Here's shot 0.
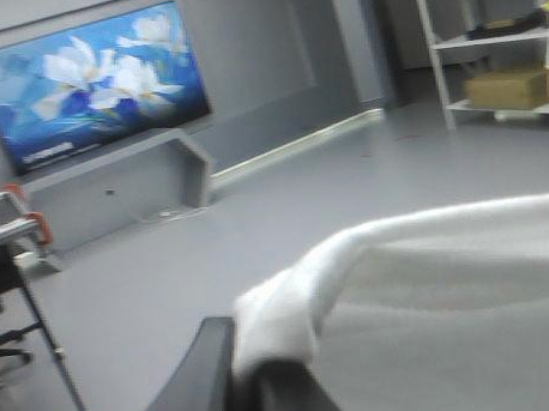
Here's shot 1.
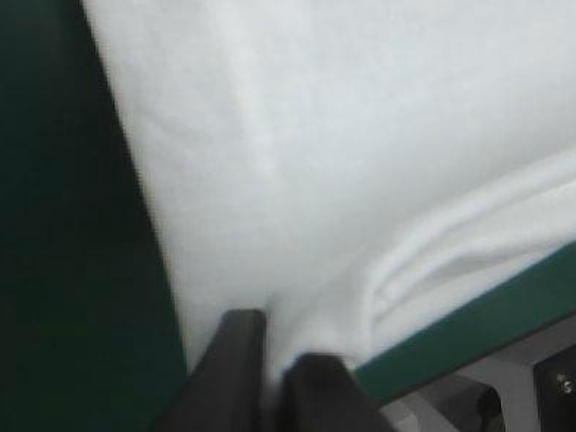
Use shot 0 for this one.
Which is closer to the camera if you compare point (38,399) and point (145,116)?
Point (38,399)
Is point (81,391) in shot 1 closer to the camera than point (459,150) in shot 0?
Yes
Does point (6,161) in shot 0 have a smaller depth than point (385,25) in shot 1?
No
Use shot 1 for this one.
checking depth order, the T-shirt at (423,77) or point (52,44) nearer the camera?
Point (52,44)
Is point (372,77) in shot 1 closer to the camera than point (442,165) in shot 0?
Yes
